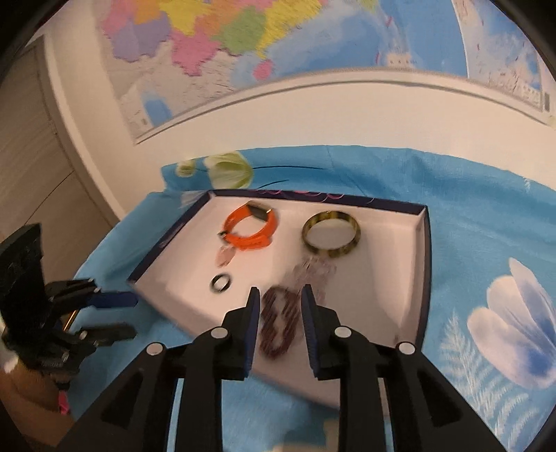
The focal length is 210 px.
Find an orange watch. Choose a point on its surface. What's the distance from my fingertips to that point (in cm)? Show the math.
Where the fingertips would meet: pixel (281, 299), depth ≈ 12.9 cm
Orange watch: pixel (265, 214), depth ≈ 25.1 cm
Ahead = object depth - fingertip depth = 25.1 - 12.9 = 12.2 cm
Right of the fingertips ≈ -1.8 cm
Down from the fingertips ≈ -6.8 cm
Total distance = sqrt(ahead^2 + right^2 + down^2) = sqrt(12.2^2 + (-1.8)^2 + (-6.8)^2) = 14.1 cm
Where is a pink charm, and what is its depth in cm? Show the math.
Position in the image: (226, 253)
Edge pixels: (217, 266), (231, 245)
Size in the image = sqrt((231 - 217)^2 + (266 - 245)^2) = 25 px
Physical size ≈ 2.8 cm
Distance = focal length * physical size / size in the image = 210 * 2.8 / 25 = 23.5 cm
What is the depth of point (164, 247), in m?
0.260
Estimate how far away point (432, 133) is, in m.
0.195
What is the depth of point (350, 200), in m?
0.215
